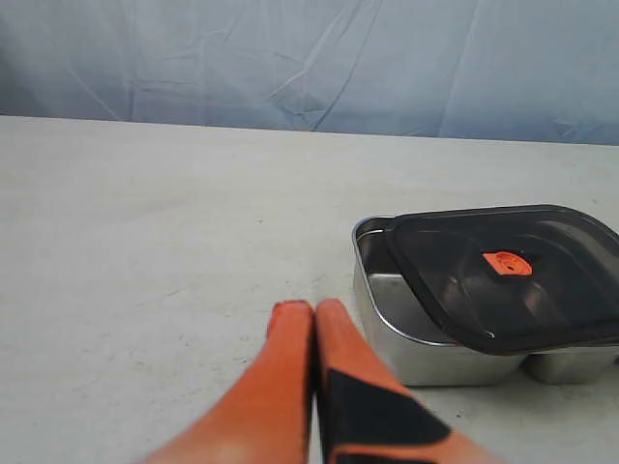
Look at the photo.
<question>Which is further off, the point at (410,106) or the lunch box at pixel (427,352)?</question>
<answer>the point at (410,106)</answer>
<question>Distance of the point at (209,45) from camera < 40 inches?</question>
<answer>yes</answer>
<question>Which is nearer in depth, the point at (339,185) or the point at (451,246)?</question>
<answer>the point at (451,246)</answer>
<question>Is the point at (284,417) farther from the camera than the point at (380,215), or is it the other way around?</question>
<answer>the point at (380,215)</answer>
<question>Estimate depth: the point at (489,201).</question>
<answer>24.4 inches</answer>
